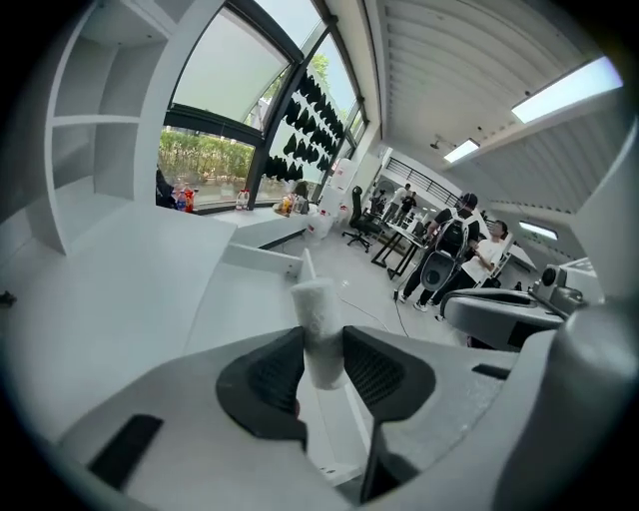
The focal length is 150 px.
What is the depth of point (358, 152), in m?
3.06
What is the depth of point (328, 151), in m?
2.29
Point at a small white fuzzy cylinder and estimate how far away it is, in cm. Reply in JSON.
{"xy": [316, 309], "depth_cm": 9.6}
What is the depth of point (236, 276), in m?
0.44
